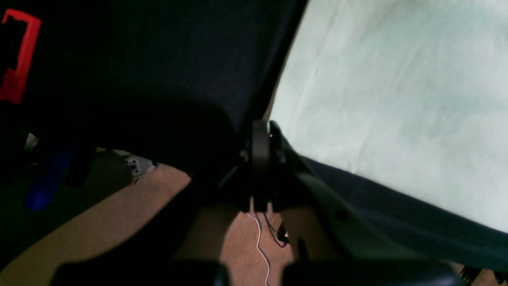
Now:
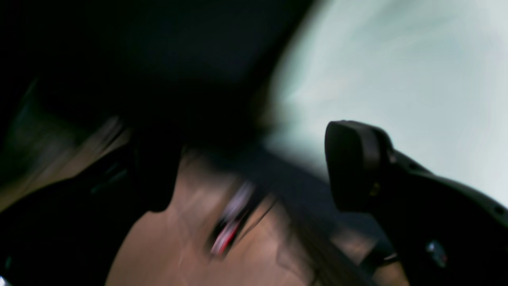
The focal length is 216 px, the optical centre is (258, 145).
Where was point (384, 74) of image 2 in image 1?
[459, 48]
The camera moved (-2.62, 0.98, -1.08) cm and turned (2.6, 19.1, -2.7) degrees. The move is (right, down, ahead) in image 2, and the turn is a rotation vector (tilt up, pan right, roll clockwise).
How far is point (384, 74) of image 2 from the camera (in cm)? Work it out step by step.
Match in image 1: (459, 48)
Lens distortion: small
Corrected for the turn = (459, 48) rotated by (-2.6, -19.1, 2.7) degrees = (354, 84)
Parallax in x = 354 − 384 = -30 px
Pixels from centre = 354 − 258 = 96 px
Depth = (focal length × move right − pixels from centre × move ahead) / parallax = (216 × (-2.62) − 96 × (-1.08)) / (-30) = (-565.92 − (-103.68)) / (-30) = -462.24 / (-30) = 15.4 cm
